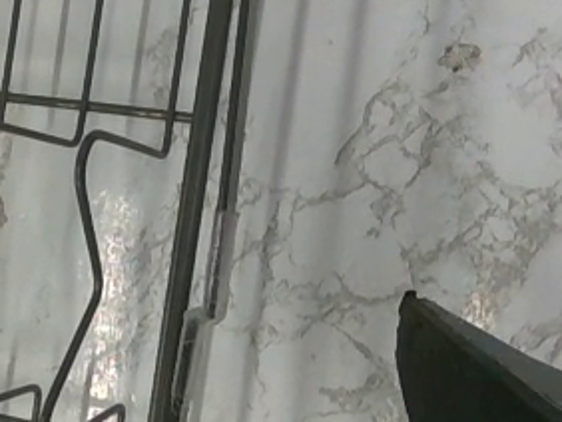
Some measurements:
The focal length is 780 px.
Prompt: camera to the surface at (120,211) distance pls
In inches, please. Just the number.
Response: 10.8

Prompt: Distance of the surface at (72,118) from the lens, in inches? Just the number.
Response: 10.9

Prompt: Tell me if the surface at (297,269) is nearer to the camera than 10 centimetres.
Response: no

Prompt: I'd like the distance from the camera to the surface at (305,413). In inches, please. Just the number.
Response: 10.4

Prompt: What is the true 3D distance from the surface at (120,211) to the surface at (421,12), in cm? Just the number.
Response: 12.3

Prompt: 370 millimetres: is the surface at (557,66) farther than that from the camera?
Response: no

